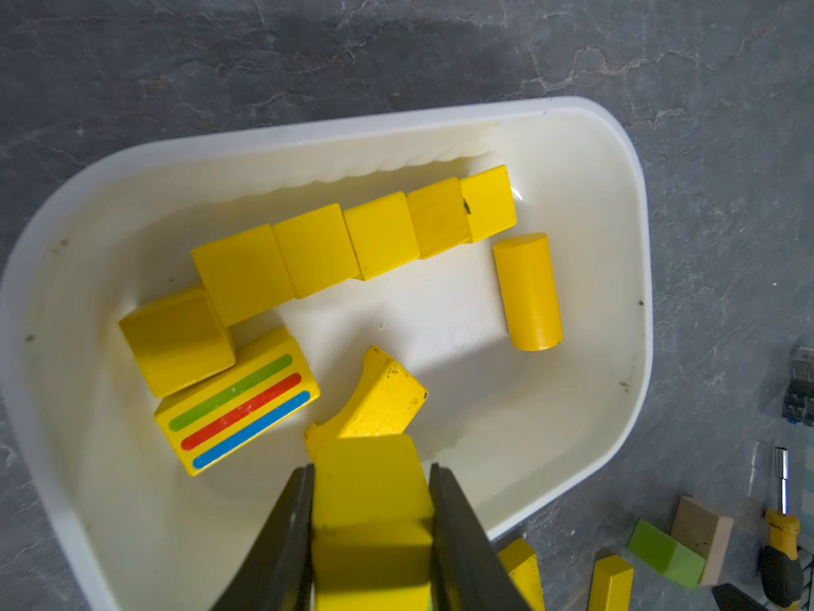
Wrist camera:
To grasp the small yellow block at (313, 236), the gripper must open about 2.9 cm.
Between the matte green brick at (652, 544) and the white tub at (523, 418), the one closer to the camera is the white tub.
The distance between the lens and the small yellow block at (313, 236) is 14.0 cm.
